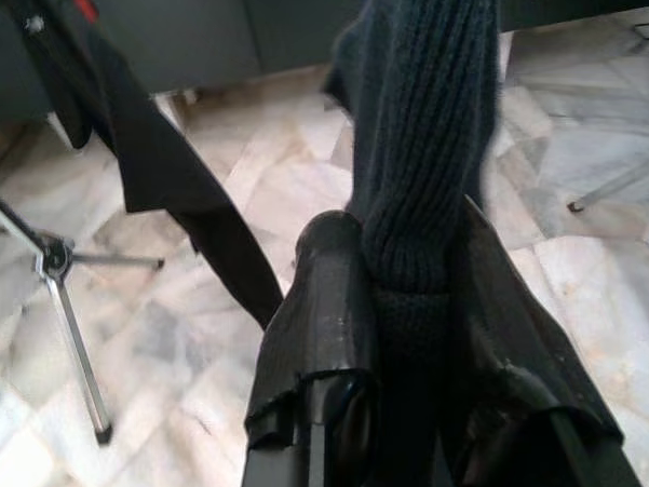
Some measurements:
Q1. Am I right that the surface at <110, 83> is closer to the camera than the surface at <470, 118>, or not? Reply YES or NO.
A1. NO

Q2. Is the surface at <174, 256> less than 0.8 m from the camera? Reply YES or NO.
A2. NO

Q3. Figure out whether the surface at <609, 302> or the surface at <164, 278> is nearer the camera. Tell me briefly.
A3. The surface at <609, 302> is closer to the camera.

Q4. So how far away from us is the surface at <167, 402> in this picture? Report lengths in metres. Tell me briefly.
A4. Depth: 0.908 m.

